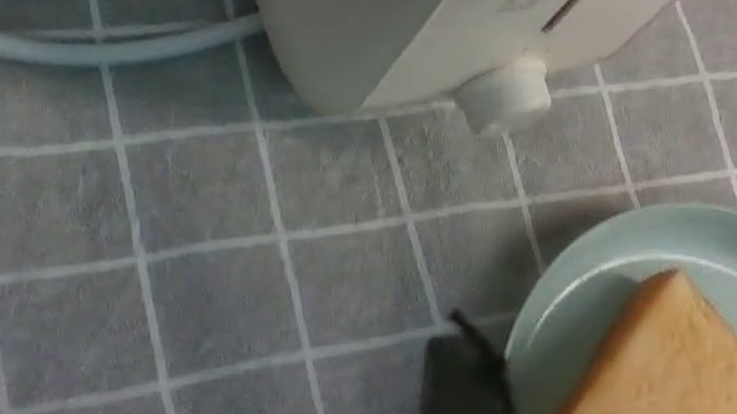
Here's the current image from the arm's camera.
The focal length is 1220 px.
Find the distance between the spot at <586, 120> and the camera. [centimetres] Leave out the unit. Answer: 49.0
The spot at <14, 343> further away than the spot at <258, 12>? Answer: No
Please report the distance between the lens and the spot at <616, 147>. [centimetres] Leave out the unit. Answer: 49.2
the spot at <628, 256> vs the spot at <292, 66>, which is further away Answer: spot at <628, 256>
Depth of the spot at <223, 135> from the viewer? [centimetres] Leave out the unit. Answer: 41.4
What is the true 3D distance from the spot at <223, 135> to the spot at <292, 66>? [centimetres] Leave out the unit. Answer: 3.9
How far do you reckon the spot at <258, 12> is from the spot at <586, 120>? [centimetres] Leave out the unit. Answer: 14.5
